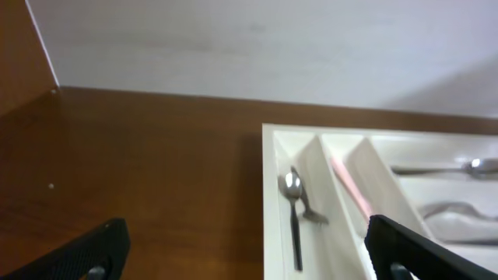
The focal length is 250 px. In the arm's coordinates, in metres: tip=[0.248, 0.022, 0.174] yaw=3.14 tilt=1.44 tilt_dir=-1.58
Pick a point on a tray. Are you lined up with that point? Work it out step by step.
Tray: at (301, 147)
Spot straight below the gripper: below the picture
Offset right in the picture ≈ 0.095 m
Offset up in the picture ≈ 0.292 m
Picture right, in the arm's axes = (cos(yaw), sin(yaw)) = (cos(3.14), sin(3.14)) = (-1.000, 0.002)
Picture up, in the arm's axes = (-sin(yaw), cos(yaw)) = (-0.002, -1.000)
Move = offset right * picture right + offset up * picture up = 0.095 * (-1.000, 0.002) + 0.292 * (-0.002, -1.000) = (-0.096, -0.292) m
Target = tip + move = (0.248, 0.022) + (-0.096, -0.292) = (0.152, -0.270) m
Distance to move = sqrt((-0.096)^2 + (-0.292)^2) = 0.307 m
Lined up (within 0.02 m)? 0.307 >= 0.02, so no
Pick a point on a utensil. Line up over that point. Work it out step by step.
Utensil: at (312, 215)
Spot straight below the gripper: below the picture
Offset right in the picture ≈ 0.092 m
Offset up in the picture ≈ 0.166 m
Picture right, in the arm's axes = (cos(yaw), sin(yaw)) = (cos(3.14), sin(3.14)) = (-1.000, 0.002)
Picture up, in the arm's axes = (-sin(yaw), cos(yaw)) = (-0.002, -1.000)
Move = offset right * picture right + offset up * picture up = 0.092 * (-1.000, 0.002) + 0.166 * (-0.002, -1.000) = (-0.092, -0.166) m
Target = tip + move = (0.248, 0.022) + (-0.092, -0.166) = (0.156, -0.144) m
Distance to move = sqrt((-0.092)^2 + (-0.166)^2) = 0.190 m
Already lined up (within 0.02 m)? 0.190 >= 0.02, so no
